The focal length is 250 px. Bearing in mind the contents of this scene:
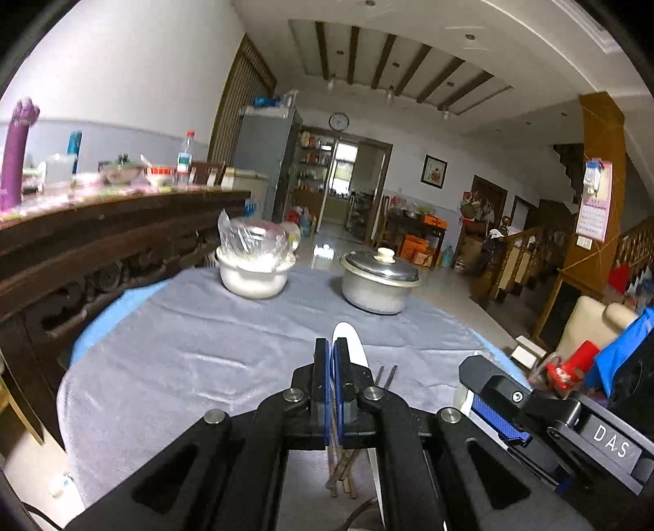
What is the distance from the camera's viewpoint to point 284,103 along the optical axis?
2.438 meters

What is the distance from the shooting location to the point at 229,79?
183.4 cm

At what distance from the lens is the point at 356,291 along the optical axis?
59.4 cm

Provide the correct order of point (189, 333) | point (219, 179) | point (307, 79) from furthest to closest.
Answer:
point (307, 79)
point (219, 179)
point (189, 333)

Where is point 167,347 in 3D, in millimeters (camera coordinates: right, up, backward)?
(-243, -103, -320)

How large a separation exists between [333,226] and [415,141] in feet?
7.953

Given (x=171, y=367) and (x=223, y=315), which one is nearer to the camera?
(x=171, y=367)

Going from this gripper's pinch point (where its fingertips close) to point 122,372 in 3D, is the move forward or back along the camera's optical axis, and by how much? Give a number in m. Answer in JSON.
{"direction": "forward", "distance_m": 0.107}

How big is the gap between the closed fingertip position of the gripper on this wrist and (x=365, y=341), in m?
0.363

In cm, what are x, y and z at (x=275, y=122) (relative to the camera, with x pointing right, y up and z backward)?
(-59.4, 184.1, -247.5)

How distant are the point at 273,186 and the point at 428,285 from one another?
7.521ft

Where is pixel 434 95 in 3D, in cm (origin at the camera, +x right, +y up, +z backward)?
(163.8, 279.9, -277.7)

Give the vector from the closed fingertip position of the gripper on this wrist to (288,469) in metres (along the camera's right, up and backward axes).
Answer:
(-0.039, -0.160, -0.072)

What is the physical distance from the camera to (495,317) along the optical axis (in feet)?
7.994

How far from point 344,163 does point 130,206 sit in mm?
4763

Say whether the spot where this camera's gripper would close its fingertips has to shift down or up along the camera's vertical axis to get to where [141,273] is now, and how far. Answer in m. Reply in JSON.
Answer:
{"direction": "up", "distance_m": 0.048}

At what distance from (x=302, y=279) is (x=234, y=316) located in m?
0.284

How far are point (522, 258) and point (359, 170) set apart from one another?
3339 mm

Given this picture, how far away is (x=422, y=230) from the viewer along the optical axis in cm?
400.9

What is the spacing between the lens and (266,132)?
99.14 inches

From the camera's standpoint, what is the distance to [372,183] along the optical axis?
460.1cm

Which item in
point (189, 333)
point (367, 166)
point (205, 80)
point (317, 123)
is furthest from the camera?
point (367, 166)

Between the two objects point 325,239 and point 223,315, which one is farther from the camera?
point 325,239

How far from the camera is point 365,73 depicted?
2671 millimetres

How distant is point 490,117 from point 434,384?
416.8 cm

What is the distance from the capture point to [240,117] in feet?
8.080
